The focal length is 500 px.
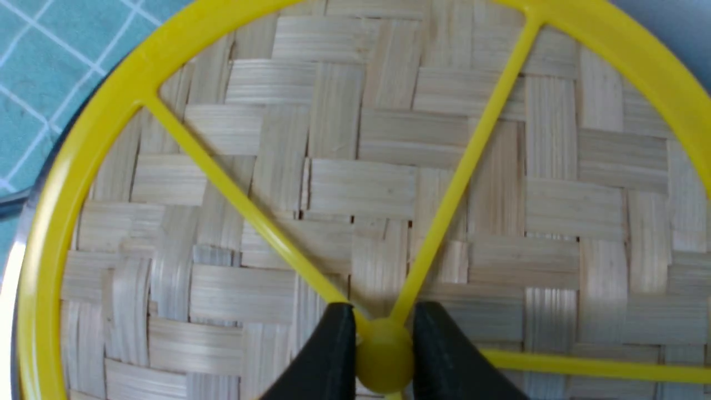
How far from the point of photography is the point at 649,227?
122 mm

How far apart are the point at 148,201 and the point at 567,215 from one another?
4.23 inches

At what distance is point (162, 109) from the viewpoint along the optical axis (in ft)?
0.46

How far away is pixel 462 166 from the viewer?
0.12 metres

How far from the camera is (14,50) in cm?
28.8

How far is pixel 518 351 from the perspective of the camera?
4.53 inches

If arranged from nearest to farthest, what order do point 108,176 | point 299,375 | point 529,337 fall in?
point 299,375, point 529,337, point 108,176

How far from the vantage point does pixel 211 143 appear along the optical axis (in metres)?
0.13

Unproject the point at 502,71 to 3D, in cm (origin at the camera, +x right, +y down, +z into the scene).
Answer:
(3.4, -3.5, 12.8)

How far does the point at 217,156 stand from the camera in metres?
0.13

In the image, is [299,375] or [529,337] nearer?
[299,375]

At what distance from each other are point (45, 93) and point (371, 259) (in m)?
0.25

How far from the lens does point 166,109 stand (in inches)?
5.45

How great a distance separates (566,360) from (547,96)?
63 mm

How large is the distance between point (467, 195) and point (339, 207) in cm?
3.1

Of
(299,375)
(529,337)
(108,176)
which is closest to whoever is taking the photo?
(299,375)

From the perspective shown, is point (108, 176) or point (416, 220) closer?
point (416, 220)

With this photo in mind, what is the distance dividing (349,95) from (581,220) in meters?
0.07

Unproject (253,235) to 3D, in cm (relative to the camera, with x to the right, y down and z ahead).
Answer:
(-2.8, 0.7, 12.6)

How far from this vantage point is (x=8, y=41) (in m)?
0.29

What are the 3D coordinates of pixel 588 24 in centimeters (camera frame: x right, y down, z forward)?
(5.7, -4.7, 13.0)

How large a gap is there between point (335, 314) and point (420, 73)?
6.5 centimetres
